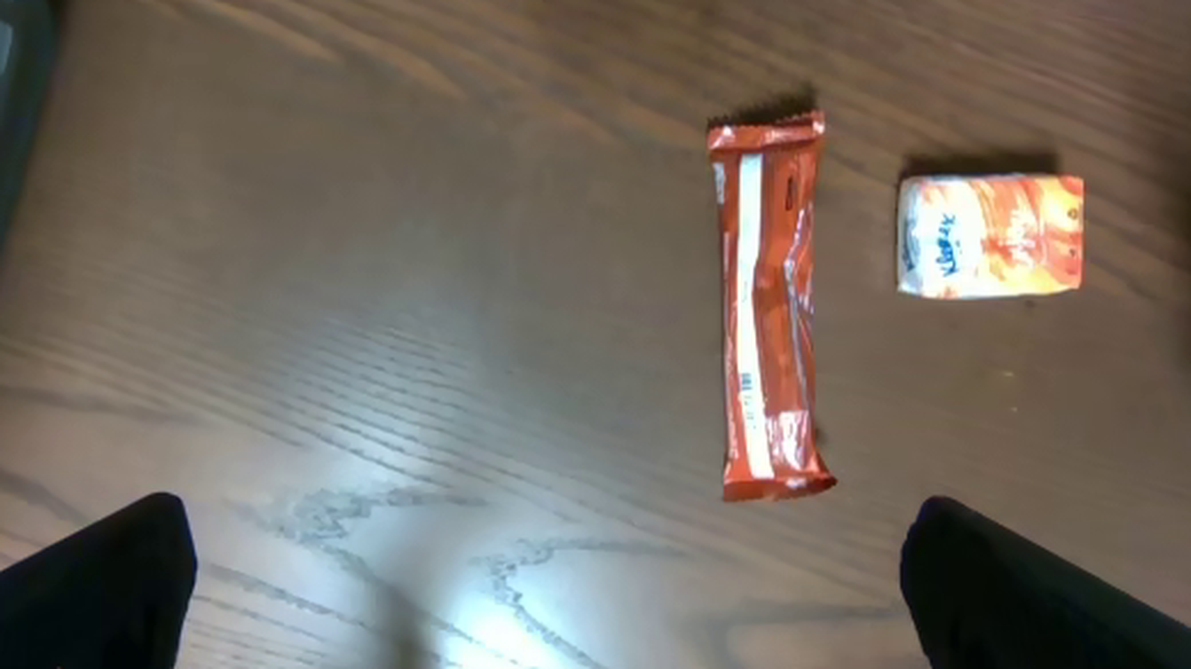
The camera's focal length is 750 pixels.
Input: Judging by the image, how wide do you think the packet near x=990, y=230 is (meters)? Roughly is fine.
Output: Roughly 0.05 meters.
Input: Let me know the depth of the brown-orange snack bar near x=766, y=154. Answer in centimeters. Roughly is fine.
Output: 34 centimeters.
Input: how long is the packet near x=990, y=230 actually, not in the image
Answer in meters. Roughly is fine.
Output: Maybe 0.08 meters.
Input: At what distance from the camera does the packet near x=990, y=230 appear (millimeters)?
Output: 328 millimeters, roughly.
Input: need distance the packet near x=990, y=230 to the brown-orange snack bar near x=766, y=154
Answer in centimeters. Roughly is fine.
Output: Approximately 10 centimeters.
